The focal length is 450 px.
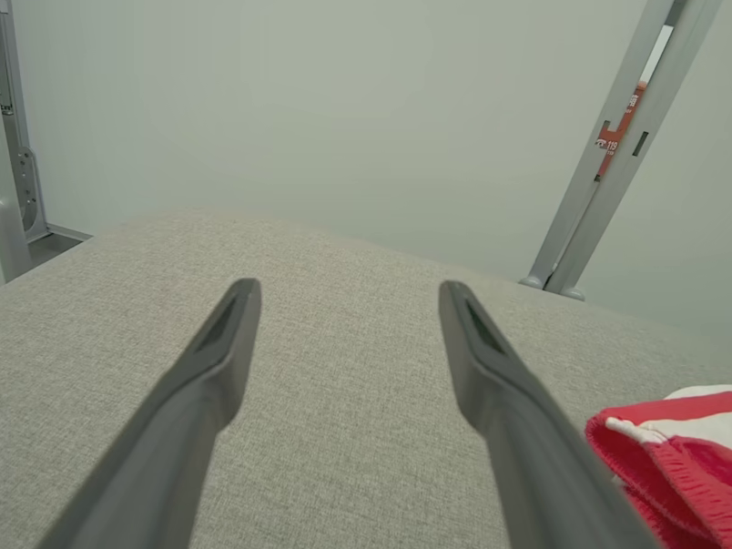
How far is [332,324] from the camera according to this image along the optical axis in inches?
12.66

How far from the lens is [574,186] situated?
26.98 inches

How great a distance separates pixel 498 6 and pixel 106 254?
57.2 cm

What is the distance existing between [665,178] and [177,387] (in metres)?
0.756

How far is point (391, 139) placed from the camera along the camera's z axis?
27.48 inches

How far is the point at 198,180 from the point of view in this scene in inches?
31.03

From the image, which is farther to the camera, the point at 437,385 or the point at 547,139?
the point at 547,139

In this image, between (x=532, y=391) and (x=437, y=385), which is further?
(x=437, y=385)

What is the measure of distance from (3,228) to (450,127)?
27.34 inches

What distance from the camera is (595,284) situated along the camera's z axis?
2.457 ft

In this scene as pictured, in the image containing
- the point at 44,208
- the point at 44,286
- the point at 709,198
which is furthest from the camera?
the point at 44,208

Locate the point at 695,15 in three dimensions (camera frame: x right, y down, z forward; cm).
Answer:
(41.1, -32.4, 56.1)

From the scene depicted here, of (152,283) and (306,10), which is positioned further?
(306,10)

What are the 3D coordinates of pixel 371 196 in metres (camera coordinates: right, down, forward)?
(0.010, -0.132, 0.746)

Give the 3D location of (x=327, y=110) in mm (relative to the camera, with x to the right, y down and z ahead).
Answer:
(-60, -260, 695)

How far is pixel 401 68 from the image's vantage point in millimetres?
649

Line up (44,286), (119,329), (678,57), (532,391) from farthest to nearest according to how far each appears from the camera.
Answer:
(678,57)
(44,286)
(119,329)
(532,391)

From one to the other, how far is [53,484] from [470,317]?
0.686 feet

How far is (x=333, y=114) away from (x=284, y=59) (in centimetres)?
11.1

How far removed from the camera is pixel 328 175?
743 mm

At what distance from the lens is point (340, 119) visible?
698mm

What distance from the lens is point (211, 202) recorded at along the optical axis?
31.63 inches

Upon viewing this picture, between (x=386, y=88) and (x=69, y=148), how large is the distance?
2.026ft
